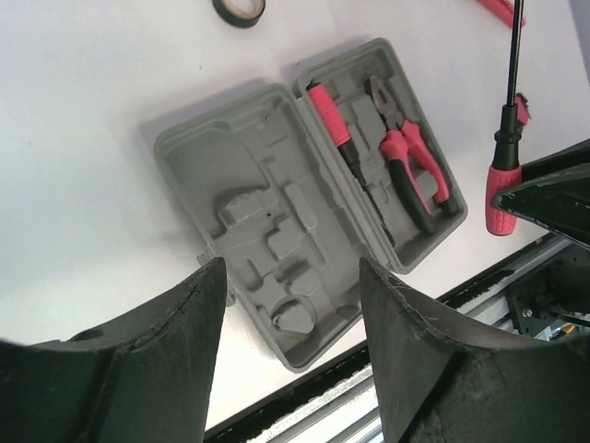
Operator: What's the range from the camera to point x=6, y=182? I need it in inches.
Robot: 8
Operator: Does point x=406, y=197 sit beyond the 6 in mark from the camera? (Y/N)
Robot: Y
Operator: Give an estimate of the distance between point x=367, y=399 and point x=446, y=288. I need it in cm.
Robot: 15
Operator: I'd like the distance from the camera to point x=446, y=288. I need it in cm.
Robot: 38
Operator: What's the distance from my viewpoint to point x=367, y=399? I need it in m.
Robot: 0.32
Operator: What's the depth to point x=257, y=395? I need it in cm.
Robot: 28
